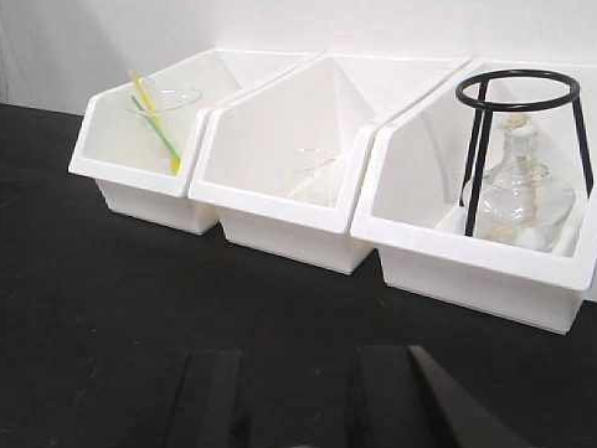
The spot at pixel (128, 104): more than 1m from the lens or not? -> no
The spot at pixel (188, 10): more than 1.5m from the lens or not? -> no
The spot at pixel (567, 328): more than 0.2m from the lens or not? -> yes
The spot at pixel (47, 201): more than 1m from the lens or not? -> no
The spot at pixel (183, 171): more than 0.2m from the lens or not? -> yes
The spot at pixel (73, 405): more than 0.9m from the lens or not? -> no
